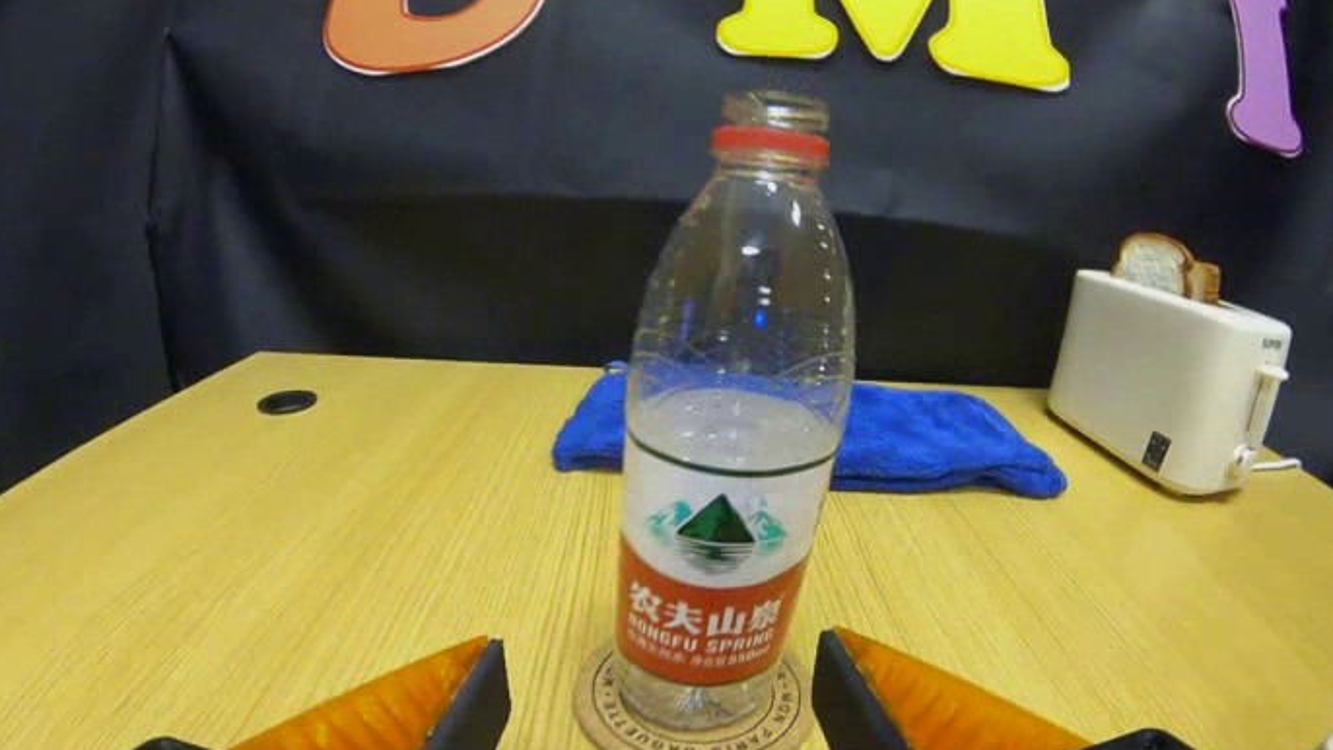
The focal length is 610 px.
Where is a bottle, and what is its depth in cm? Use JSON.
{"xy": [739, 377], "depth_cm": 13.2}
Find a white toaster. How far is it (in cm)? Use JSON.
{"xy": [1170, 368], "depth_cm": 32.3}
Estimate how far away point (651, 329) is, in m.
0.140
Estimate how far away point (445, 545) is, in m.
0.277
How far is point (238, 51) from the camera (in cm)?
45.2
